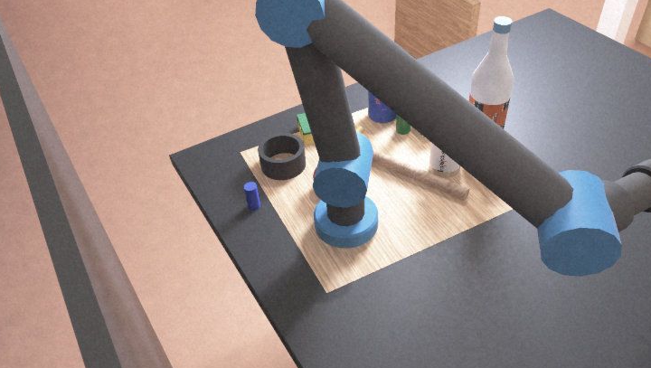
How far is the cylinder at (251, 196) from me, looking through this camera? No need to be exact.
107 cm
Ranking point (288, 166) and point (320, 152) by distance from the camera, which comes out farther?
point (288, 166)
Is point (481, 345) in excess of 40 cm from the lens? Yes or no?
yes
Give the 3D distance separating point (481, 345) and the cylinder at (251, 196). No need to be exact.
49 cm
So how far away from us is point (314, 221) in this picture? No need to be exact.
103 cm
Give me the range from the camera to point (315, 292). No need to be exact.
95 cm
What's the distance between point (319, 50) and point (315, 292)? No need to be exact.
41 cm
